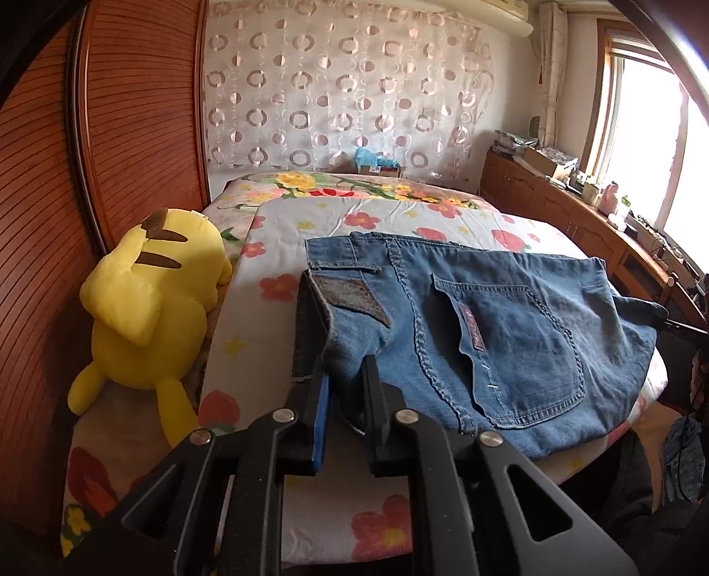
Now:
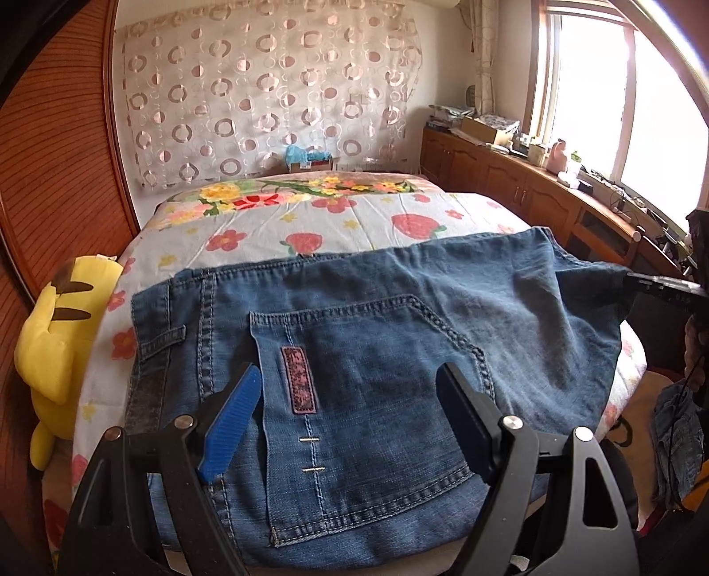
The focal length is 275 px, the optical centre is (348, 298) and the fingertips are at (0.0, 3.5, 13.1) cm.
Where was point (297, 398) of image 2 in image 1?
[474, 338]
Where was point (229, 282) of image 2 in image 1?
[407, 247]
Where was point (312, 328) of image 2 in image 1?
[471, 295]
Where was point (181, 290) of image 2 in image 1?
[365, 242]
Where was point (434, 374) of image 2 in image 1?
[547, 338]
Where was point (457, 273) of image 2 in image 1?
[548, 279]
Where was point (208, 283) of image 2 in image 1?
[391, 243]
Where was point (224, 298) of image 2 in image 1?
[409, 258]
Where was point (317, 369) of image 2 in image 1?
[480, 323]
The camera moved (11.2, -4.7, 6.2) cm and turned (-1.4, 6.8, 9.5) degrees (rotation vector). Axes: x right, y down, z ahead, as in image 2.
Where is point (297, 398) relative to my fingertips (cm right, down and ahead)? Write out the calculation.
Same point in image 1: (474, 338)
Lens distortion: too large to triangulate
Depth by eye ≈ 15.5 cm
Right of the camera ≈ -3.0 cm
Down from the camera ≈ 6.0 cm
Offset = (right, down, depth) - fingertips = (-3.0, 6.0, 15.5) - (0.0, 3.5, 13.1) = (-3.0, 2.5, 2.4) cm
Between the fingers? no
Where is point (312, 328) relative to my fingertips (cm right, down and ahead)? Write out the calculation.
Same point in image 1: (471, 295)
Lens distortion: too large to triangulate
Depth by eye ≈ 19.2 cm
Right of the camera = (x - centre x) × depth / focal length = (312 - 348) × 19.2 / 275 = -2.5 cm
Down from the camera = (y - centre y) × depth / focal length = (328 - 298) × 19.2 / 275 = 2.1 cm
Offset = (right, down, depth) - fingertips = (-2.5, 2.1, 19.2) - (0.0, 3.5, 13.1) = (-2.5, -1.4, 6.1) cm
Between the fingers? no
